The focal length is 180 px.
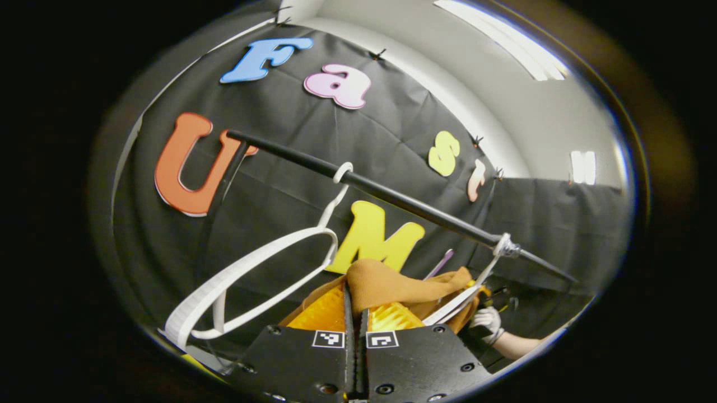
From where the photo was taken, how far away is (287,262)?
446 millimetres

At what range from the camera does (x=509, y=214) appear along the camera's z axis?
778 millimetres

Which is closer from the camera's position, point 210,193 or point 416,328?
point 416,328

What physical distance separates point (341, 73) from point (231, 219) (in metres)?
0.615

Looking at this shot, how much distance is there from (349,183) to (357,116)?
0.415 m

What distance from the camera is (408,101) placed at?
567 millimetres

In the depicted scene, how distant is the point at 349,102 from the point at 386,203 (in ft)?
1.256

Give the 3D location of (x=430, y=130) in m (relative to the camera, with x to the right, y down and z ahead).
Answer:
(0.299, -0.343, 0.627)

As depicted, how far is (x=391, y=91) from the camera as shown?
0.535 m

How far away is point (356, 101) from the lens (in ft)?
1.573

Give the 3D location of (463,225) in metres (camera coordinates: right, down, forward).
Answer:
(0.113, 0.026, 0.164)

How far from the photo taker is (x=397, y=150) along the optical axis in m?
0.567

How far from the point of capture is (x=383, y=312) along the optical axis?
0.303 feet

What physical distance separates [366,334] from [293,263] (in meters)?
0.446

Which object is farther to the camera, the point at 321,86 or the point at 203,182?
the point at 321,86

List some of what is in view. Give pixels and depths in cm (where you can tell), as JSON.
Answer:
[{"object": "tan garment", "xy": [392, 286], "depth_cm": 12.0}, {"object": "black rail", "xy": [392, 196], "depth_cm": 17.7}, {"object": "white hanger", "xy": [246, 286]}]

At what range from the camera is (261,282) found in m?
0.417
